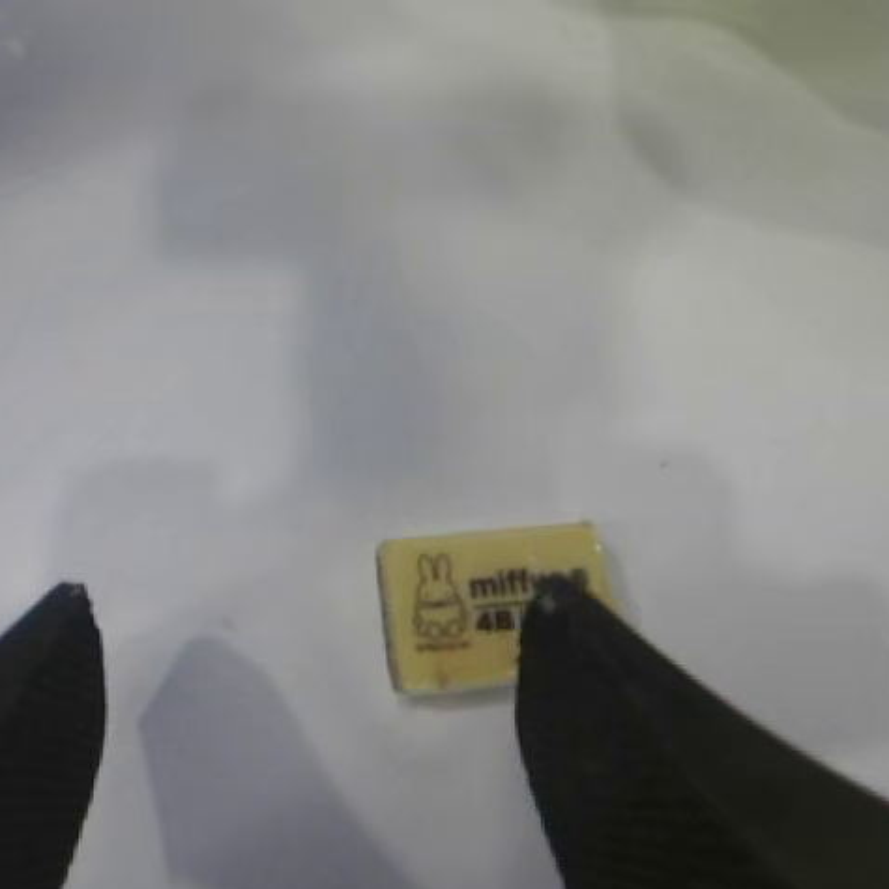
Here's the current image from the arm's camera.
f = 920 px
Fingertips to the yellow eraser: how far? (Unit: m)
0.028 m away.
